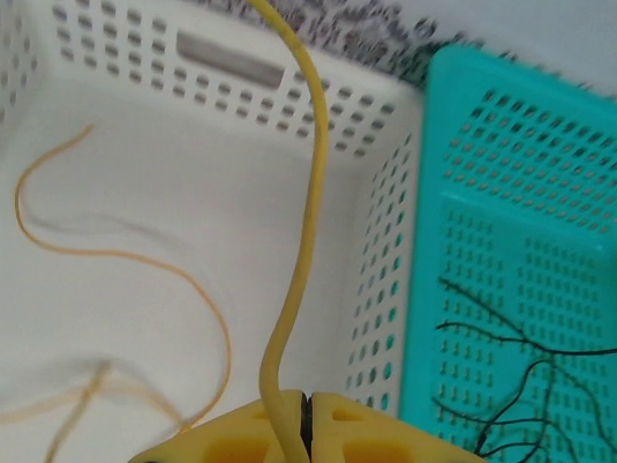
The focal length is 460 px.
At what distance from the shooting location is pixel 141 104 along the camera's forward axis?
1.050ft

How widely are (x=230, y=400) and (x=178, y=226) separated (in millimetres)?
112

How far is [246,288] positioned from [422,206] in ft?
0.408

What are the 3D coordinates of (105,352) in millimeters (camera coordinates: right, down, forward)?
(-113, 67, 247)

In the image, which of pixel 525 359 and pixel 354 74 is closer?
pixel 354 74

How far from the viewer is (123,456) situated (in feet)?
0.749

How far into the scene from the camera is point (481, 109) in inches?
12.20

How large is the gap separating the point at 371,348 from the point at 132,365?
0.133 m

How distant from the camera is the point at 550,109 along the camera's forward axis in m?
0.302

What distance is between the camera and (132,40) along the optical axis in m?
0.282

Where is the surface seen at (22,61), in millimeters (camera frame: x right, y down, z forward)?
(-174, -103, 276)

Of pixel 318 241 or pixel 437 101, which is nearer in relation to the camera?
pixel 437 101

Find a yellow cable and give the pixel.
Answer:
(309, 200)

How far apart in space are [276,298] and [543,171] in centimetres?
22.4

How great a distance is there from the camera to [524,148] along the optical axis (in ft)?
1.070

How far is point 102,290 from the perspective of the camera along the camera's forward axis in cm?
26.1

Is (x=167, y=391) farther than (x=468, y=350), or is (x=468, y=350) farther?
(x=468, y=350)

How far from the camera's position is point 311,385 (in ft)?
0.893
